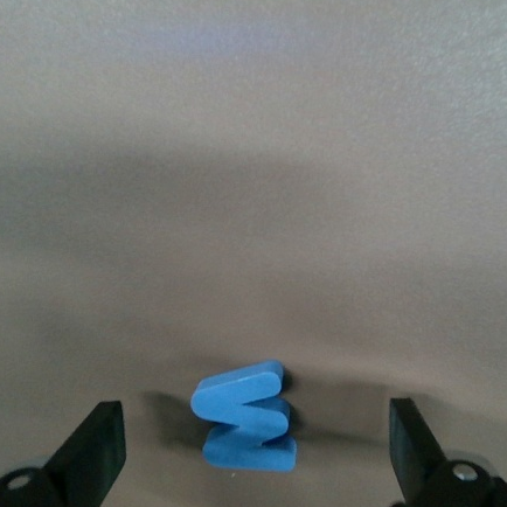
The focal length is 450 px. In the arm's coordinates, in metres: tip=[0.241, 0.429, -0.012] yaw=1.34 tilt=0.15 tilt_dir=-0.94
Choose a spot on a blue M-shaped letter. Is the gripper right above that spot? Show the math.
Blue M-shaped letter: pixel (248, 418)
Going straight down, the gripper lands at: (257, 405)
Gap right in the picture ≈ -0.001 m
Gap up in the picture ≈ 0.004 m
Picture right, in the arm's axes = (cos(yaw), sin(yaw)) = (cos(1.34), sin(1.34)) = (0.229, 0.973)
Picture up, in the arm's axes = (-sin(yaw), cos(yaw)) = (-0.973, 0.229)
Move = gap right * picture right + gap up * picture up = -0.001 * (0.229, 0.973) + 0.004 * (-0.973, 0.229) = (-0.004, 0.000) m
Goal = tip + move = (0.241, 0.429) + (-0.004, 0.000) = (0.237, 0.429) m
Length of the move = sqrt((-0.004)^2 + 0.000^2) = 0.004 m
Lined up (within 0.02 m)? 0.004 < 0.02, so yes
